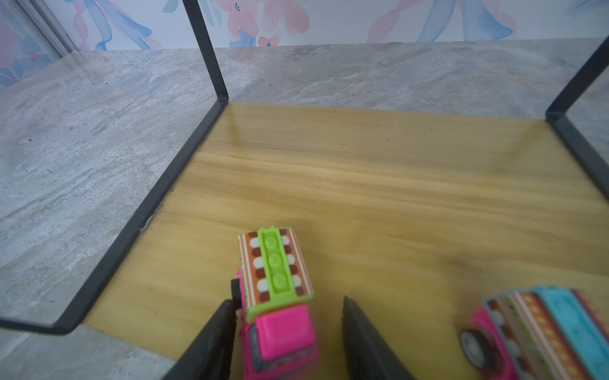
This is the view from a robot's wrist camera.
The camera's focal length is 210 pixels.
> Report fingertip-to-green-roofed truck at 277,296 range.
2.7 cm
